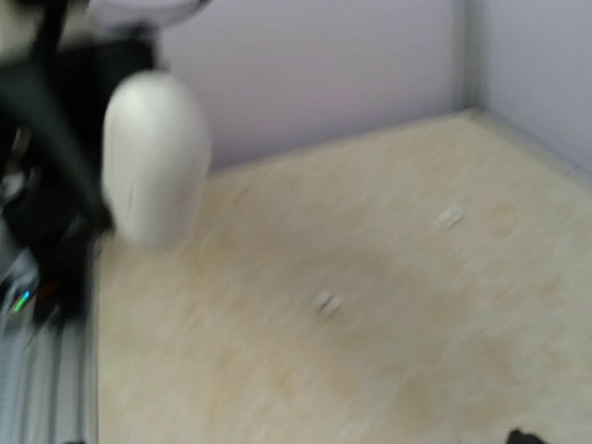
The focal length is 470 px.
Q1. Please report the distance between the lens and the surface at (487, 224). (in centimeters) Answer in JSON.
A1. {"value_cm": 57}

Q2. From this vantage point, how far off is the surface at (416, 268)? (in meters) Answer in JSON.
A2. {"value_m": 0.52}

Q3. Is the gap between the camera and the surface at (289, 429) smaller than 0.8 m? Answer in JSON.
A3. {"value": true}

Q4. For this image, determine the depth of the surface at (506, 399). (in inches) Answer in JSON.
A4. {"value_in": 15}

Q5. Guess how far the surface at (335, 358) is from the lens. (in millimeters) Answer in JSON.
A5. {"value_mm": 438}

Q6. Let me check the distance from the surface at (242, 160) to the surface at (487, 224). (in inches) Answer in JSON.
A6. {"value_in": 17}

